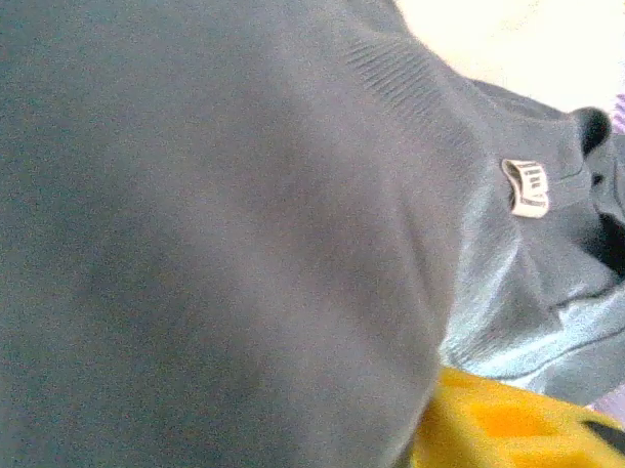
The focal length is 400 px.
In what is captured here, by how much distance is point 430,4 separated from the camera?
0.155m

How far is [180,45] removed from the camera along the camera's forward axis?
3.34 inches

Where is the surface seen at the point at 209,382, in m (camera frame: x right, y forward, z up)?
(-0.016, 0.061, -0.023)

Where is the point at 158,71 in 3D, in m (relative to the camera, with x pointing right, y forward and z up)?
(-0.031, 0.081, 0.033)

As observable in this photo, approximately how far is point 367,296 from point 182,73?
0.195 ft

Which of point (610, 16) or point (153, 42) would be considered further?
point (610, 16)

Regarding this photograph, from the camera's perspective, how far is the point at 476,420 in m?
0.068

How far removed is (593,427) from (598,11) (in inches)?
15.49

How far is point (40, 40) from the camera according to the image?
0.069 meters

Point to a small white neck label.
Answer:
[527,186]

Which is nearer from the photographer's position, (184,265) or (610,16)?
(184,265)

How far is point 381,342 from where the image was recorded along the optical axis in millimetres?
77

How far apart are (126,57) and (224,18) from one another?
0.084 feet

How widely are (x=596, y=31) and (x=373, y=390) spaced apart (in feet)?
1.296

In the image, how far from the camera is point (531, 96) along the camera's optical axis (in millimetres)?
239

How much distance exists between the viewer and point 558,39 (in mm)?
266

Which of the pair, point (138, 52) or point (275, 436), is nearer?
point (275, 436)

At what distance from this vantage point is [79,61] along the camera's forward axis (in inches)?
2.89
